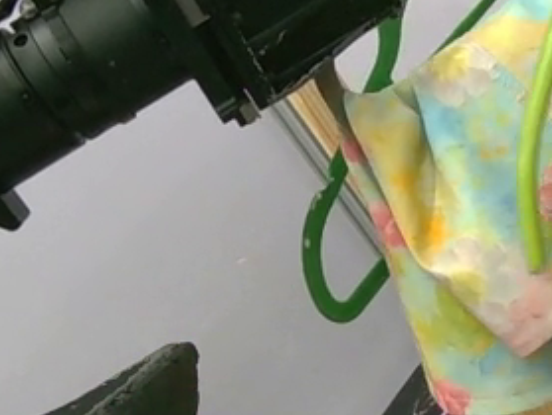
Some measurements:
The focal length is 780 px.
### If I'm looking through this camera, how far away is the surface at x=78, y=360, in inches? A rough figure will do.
35 inches

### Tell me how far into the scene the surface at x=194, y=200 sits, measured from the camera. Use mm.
1010 millimeters

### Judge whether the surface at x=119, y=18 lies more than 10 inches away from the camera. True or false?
True

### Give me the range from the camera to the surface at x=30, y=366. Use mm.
874 millimeters

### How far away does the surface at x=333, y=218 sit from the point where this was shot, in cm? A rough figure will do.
112 centimeters

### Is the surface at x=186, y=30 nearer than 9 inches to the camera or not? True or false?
False

